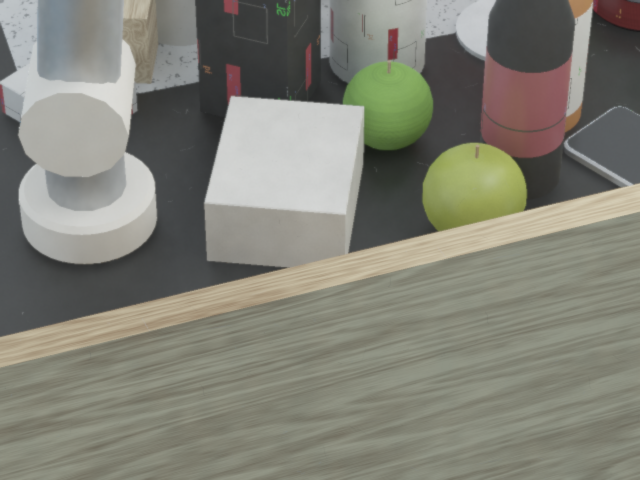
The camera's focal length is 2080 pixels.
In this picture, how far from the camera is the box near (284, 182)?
4.7 feet.
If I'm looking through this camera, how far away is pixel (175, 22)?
5.3 feet.
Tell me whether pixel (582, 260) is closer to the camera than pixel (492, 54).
Yes.
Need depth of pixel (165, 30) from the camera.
5.4 feet.
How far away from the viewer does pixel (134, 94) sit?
5.1 feet.
